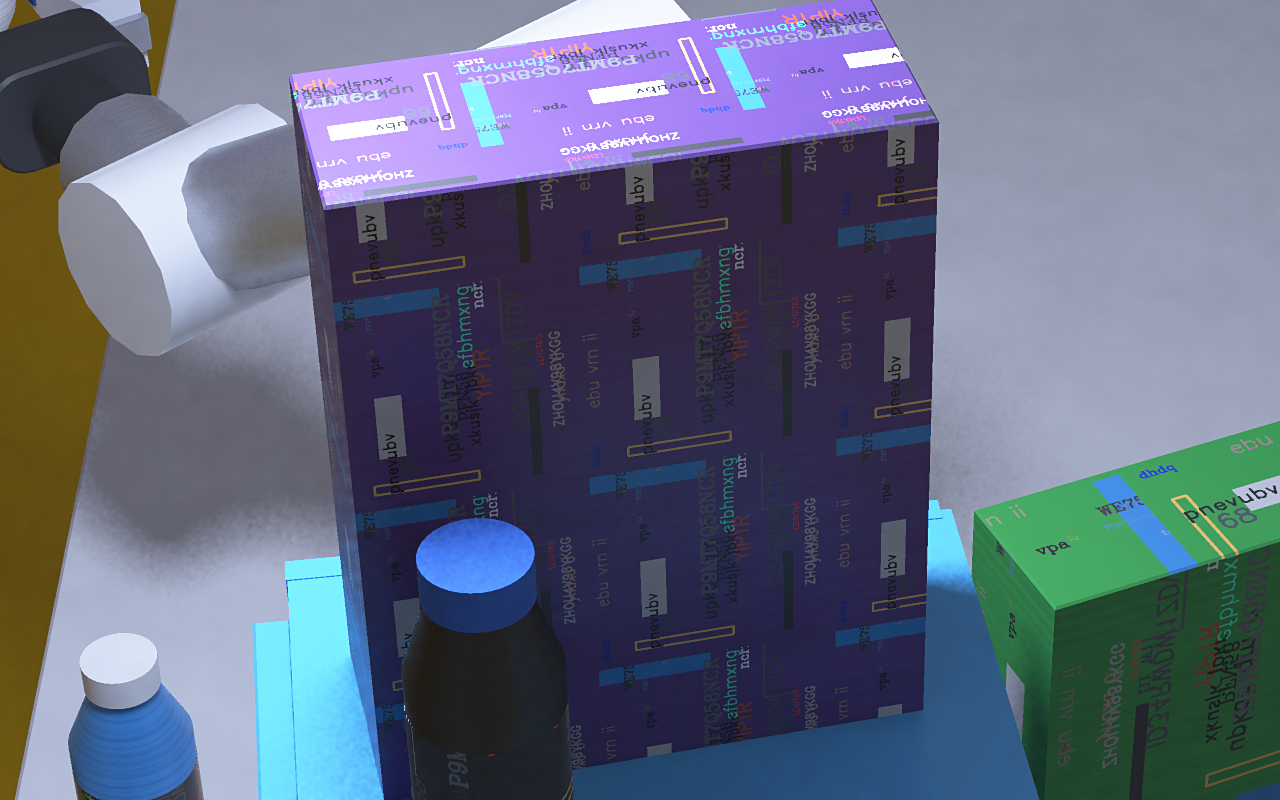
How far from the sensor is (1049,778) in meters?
1.115

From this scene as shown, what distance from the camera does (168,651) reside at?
1.520 m

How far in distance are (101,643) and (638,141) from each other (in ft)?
1.749

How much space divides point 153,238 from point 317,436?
329mm

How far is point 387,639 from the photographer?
924 millimetres

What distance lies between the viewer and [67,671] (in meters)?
1.511

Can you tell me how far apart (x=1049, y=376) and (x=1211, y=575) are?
0.580 metres

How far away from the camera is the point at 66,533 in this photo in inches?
100.65

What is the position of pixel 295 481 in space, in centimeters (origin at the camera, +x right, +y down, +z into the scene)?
(-16.4, 3.9, 161.7)

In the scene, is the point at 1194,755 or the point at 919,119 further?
the point at 1194,755

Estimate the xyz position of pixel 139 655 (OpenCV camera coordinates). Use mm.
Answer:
(-194, 99, 1316)

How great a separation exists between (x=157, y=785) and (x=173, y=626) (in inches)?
8.46

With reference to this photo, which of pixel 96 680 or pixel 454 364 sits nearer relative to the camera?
pixel 454 364

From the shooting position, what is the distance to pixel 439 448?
0.890 m

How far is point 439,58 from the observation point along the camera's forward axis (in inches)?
35.22

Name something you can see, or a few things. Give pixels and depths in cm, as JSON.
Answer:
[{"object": "box", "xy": [639, 361], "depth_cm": 88.7}]

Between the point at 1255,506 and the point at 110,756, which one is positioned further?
the point at 110,756

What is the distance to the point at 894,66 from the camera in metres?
0.885
